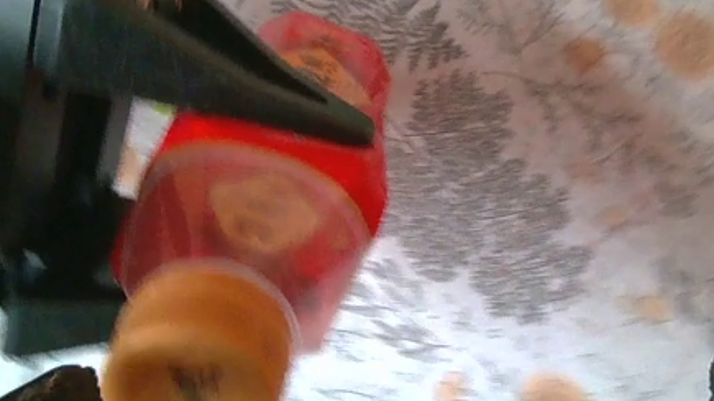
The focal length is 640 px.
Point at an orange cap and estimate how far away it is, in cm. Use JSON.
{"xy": [197, 367], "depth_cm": 10.2}
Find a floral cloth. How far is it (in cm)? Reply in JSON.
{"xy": [654, 106], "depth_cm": 33.6}
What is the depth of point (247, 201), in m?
0.135
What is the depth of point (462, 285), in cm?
32.6
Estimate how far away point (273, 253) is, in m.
0.132
